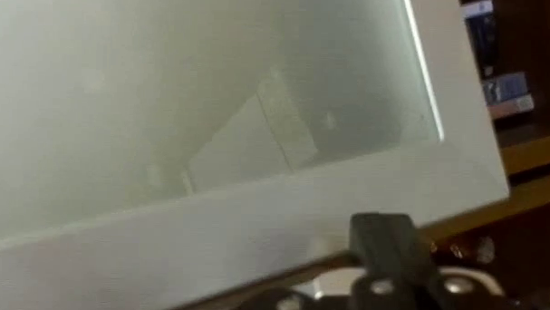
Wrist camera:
How far from the camera would you say point [333, 293] is? Tell me briefly. In this image, the depth of point [333, 293] is roughly 13.6 cm.
how far is it point [487, 60] to point [469, 241]
Tell me briefly. From point [487, 60] to point [469, 241] it is 17.5 cm.
camera-to-point [504, 109] minus camera-to-point [439, 270]? Tell me briefly. The camera's distance to point [504, 109] is greater than its distance to point [439, 270] by 44.2 cm.
Is it point [469, 241] or point [517, 162] that's closer to the camera? Tell me briefly. Between point [469, 241] and point [517, 162], the one that comes first in depth is point [517, 162].
From point [333, 293], how far is point [504, 109]? Tell me briefly. distance from point [333, 293] to point [504, 109] is roughly 48.4 cm
